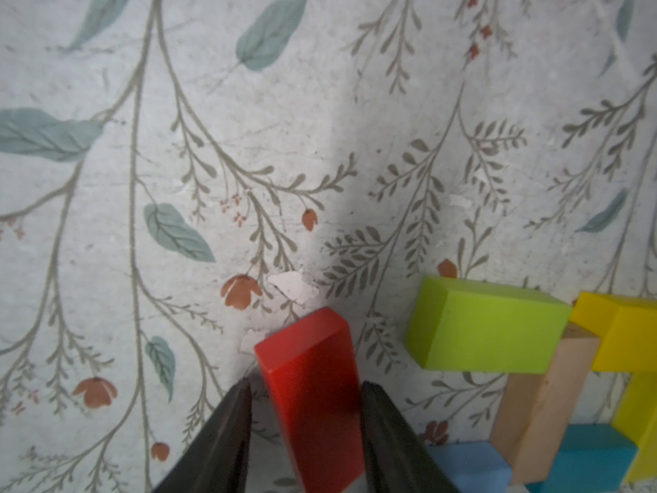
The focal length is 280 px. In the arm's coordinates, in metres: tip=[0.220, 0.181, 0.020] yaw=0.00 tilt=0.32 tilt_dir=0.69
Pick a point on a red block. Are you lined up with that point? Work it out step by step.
Red block: at (306, 356)
Spot straight below the gripper: (310, 399)
Offset right in the picture ≈ -0.003 m
Offset up in the picture ≈ 0.020 m
Picture right, in the arm's axes = (cos(yaw), sin(yaw)) = (cos(0.00), sin(0.00)) = (1.000, 0.000)
Picture up, in the arm's axes = (-sin(yaw), cos(yaw)) = (0.000, 1.000)
Move = offset right · picture right + offset up · picture up = -0.003 · (1.000, 0.000) + 0.020 · (0.000, 1.000) = (-0.003, 0.020) m
Target = tip + move = (0.220, 0.181) + (-0.003, 0.020) = (0.217, 0.201) m
Distance to move = √((-0.003)² + 0.020²) = 0.02022 m
Lined up (within 0.02 m)? 0.02022 ≥ 0.02, so no
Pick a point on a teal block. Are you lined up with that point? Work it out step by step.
Teal block: at (596, 454)
Spot straight below the gripper: (310, 399)
Offset right in the picture ≈ 0.151 m
Offset up in the picture ≈ -0.060 m
Picture right, in the arm's axes = (cos(yaw), sin(yaw)) = (cos(0.00), sin(0.00)) = (1.000, 0.000)
Picture up, in the arm's axes = (-sin(yaw), cos(yaw)) = (0.000, 1.000)
Move = offset right · picture right + offset up · picture up = 0.151 · (1.000, 0.000) + (-0.060) · (0.000, 1.000) = (0.151, -0.060) m
Target = tip + move = (0.220, 0.181) + (0.151, -0.060) = (0.371, 0.121) m
Distance to move = √(0.151² + (-0.060)²) = 0.162 m
Lined up (within 0.02 m)? 0.162 ≥ 0.02, so no
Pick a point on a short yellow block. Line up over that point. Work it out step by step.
Short yellow block: at (634, 324)
Spot straight below the gripper: (310, 399)
Offset right in the picture ≈ 0.145 m
Offset up in the picture ≈ 0.011 m
Picture right, in the arm's axes = (cos(yaw), sin(yaw)) = (cos(0.00), sin(0.00)) = (1.000, 0.000)
Picture up, in the arm's axes = (-sin(yaw), cos(yaw)) = (0.000, 1.000)
Move = offset right · picture right + offset up · picture up = 0.145 · (1.000, 0.000) + 0.011 · (0.000, 1.000) = (0.145, 0.011) m
Target = tip + move = (0.220, 0.181) + (0.145, 0.011) = (0.365, 0.192) m
Distance to move = √(0.145² + 0.011²) = 0.145 m
Lined up to begin with (within 0.02 m)? 0.145 ≥ 0.02, so no
